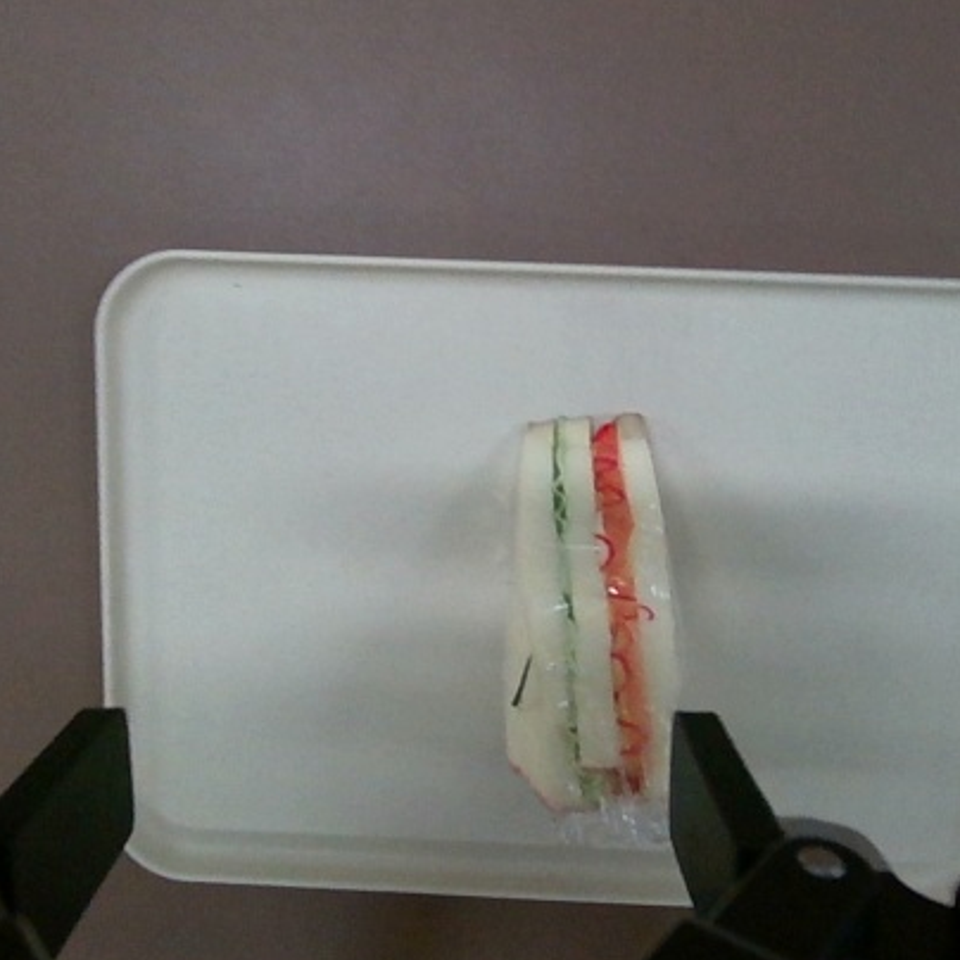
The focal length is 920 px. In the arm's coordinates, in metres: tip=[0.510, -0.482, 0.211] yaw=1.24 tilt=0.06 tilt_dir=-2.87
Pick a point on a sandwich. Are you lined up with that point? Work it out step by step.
Sandwich: at (583, 607)
Spot straight below the gripper: (462, 499)
Offset right in the picture ≈ 0.044 m
Offset up in the picture ≈ -0.026 m
Picture right, in the arm's axes = (cos(yaw), sin(yaw)) = (cos(1.24), sin(1.24)) = (0.325, 0.946)
Picture up, in the arm's axes = (-sin(yaw), cos(yaw)) = (-0.946, 0.325)
Move = offset right × picture right + offset up × picture up = 0.044 × (0.325, 0.946) + (-0.026) × (-0.946, 0.325) = (0.039, 0.033) m
Goal = tip + move = (0.510, -0.482) + (0.039, 0.033) = (0.549, -0.449) m
Distance to move = √(0.039² + 0.033²) = 0.051 m
Lined up (within 0.02 m)? 0.051 ≥ 0.02, so no
